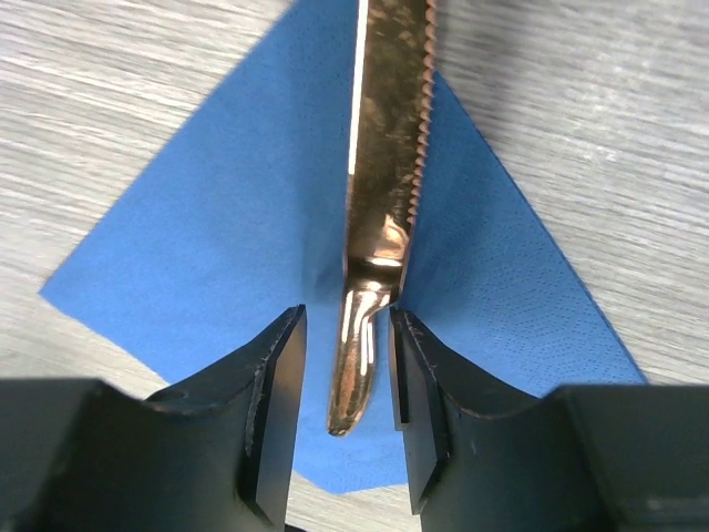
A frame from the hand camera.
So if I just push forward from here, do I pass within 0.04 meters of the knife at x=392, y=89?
no
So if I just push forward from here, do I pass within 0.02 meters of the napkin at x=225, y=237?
no
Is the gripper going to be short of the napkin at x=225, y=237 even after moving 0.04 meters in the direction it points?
no
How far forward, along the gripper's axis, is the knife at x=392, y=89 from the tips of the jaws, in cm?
1.1 centimeters more.
